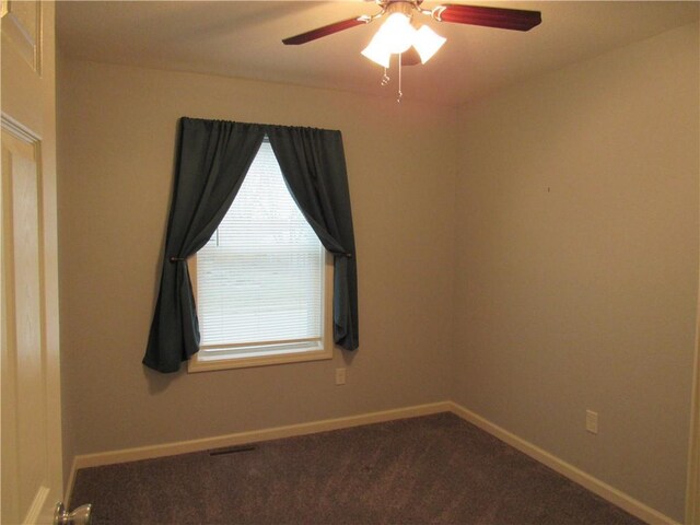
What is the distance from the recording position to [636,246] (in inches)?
97.7

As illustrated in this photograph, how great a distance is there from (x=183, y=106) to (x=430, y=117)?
1.86m

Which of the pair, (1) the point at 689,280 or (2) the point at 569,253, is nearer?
(1) the point at 689,280

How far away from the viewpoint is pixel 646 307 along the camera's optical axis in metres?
2.44

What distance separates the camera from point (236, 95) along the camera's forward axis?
3.17m

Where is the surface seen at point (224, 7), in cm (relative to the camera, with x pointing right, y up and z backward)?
(-56, 115, -211)

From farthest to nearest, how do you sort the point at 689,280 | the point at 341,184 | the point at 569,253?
the point at 341,184 → the point at 569,253 → the point at 689,280

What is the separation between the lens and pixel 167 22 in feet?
7.49

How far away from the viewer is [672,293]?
2326 millimetres

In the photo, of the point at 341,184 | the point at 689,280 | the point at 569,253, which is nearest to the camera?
the point at 689,280

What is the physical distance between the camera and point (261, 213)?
3.31m

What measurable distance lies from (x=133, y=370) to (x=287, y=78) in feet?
7.13

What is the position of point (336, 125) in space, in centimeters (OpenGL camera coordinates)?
(-10, 101, -344)

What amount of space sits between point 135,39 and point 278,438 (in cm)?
269

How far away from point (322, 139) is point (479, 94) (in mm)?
1216

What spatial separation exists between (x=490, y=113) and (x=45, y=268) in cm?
322

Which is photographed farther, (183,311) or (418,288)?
(418,288)

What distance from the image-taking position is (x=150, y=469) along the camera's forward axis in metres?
2.95

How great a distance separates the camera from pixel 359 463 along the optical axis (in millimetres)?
3057

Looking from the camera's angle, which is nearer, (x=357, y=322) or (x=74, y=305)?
(x=74, y=305)

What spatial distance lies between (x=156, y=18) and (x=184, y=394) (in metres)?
2.27

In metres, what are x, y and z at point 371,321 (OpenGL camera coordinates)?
(0.17, -0.46, -3.67)

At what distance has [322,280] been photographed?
11.5 ft
